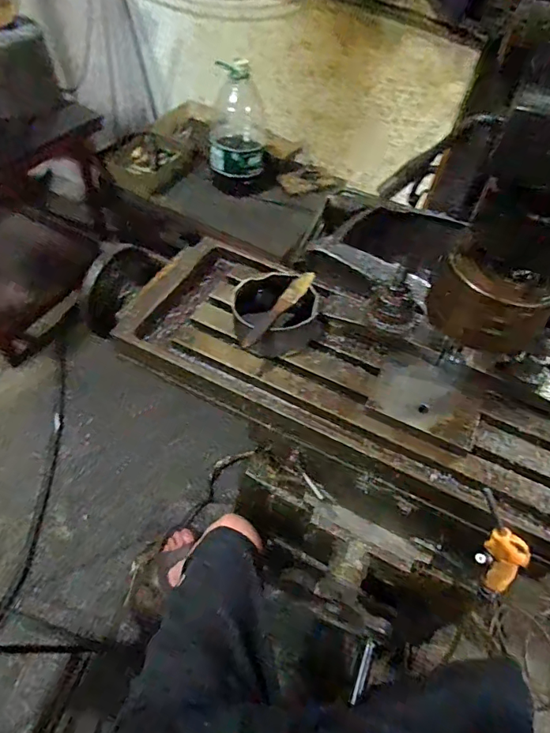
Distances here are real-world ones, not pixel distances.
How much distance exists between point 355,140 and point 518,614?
1578 mm

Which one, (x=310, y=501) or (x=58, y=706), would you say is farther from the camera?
(x=58, y=706)

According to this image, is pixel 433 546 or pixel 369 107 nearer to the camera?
pixel 433 546

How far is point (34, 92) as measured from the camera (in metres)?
1.391

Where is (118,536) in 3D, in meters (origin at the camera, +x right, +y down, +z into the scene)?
(-0.436, 0.474, 1.288)

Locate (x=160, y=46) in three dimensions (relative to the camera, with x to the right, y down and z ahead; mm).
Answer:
(-448, -1249, 1804)

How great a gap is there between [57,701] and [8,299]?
1476 mm

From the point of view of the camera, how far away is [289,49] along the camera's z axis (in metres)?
1.574

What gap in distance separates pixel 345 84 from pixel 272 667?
1678mm

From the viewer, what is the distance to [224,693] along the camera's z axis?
1.831 ft

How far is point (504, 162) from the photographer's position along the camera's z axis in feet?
2.188

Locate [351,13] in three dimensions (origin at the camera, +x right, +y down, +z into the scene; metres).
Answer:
(0.236, -1.094, 1.433)

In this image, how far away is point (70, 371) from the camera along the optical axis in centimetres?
160.4

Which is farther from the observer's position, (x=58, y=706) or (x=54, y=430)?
(x=54, y=430)

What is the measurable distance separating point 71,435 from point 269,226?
97.6 centimetres

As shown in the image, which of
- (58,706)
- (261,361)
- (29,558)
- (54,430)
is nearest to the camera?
(261,361)

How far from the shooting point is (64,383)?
1.577 metres

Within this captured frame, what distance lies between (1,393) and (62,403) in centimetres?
23.3

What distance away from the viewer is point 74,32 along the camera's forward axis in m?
1.685

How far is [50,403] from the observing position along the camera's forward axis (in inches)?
60.97

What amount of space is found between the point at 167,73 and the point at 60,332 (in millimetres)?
1167

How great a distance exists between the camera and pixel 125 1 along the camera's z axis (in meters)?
1.726

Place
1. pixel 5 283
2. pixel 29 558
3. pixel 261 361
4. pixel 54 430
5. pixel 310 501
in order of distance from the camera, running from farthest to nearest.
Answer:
pixel 5 283
pixel 54 430
pixel 29 558
pixel 310 501
pixel 261 361
